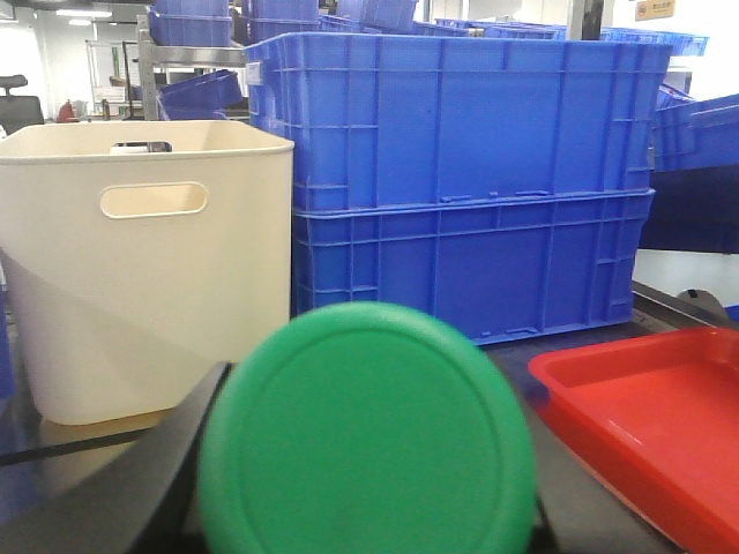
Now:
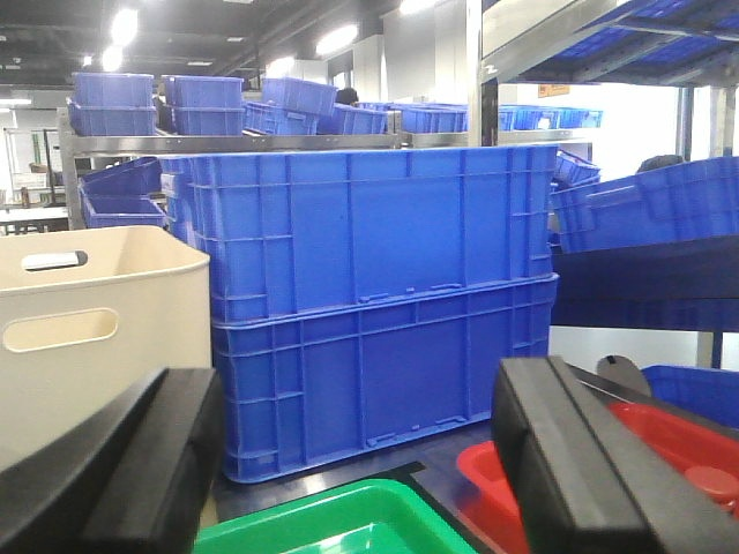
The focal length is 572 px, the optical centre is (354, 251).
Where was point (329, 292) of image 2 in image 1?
[411, 189]
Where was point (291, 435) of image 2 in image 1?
hidden
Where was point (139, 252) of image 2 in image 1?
[222, 141]
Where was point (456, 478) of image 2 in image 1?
[526, 382]
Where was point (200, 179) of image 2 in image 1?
[287, 61]
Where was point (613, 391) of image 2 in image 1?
[698, 316]
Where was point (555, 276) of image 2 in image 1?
[652, 191]
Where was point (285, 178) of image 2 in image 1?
[375, 63]
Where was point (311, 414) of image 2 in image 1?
hidden
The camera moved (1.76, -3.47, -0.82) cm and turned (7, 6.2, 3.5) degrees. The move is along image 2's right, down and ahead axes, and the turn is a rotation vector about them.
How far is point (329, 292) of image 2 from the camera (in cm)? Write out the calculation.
Match in image 1: (411, 189)
Lens distortion: small
Corrected for the turn = (411, 189) rotated by (-7, -6.2, -3.5) degrees = (347, 258)
Parallax in y = 258 − 292 = -34 px
Pixels from centre = 258 − 251 = 7 px
Depth = (focal length × move down − pixels from centre × move ahead) ÷ parallax = (572 × (-3.47) − 7 × (-0.82)) ÷ (-34) = (-1984.84 − (-5.74)) ÷ (-34) = -1979.1 ÷ (-34) = 58.2 cm
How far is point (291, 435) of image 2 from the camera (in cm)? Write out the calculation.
Match in image 1: hidden, so can't triangulate
Estimated depth ≈ 57.3 cm
